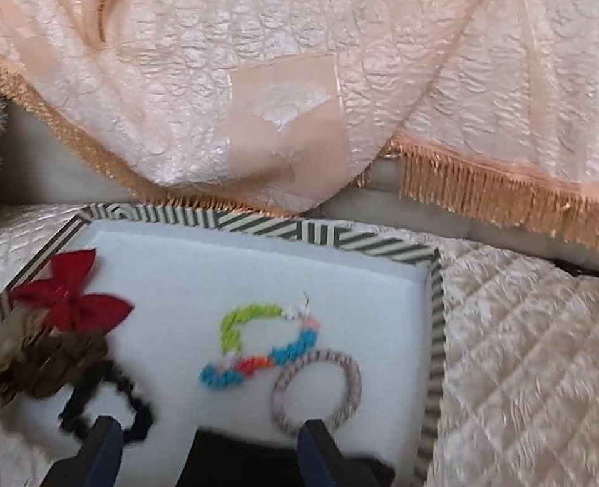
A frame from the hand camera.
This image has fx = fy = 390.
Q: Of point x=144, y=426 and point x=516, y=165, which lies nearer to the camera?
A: Point x=144, y=426.
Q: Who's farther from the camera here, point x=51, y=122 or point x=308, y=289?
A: Point x=51, y=122.
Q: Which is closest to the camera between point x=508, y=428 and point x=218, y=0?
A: Point x=508, y=428.
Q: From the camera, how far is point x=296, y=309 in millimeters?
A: Approx. 272 mm.
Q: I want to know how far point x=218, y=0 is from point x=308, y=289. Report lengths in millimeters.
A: Approx. 278 mm.
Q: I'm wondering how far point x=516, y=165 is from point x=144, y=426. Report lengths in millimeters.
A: Approx. 340 mm.
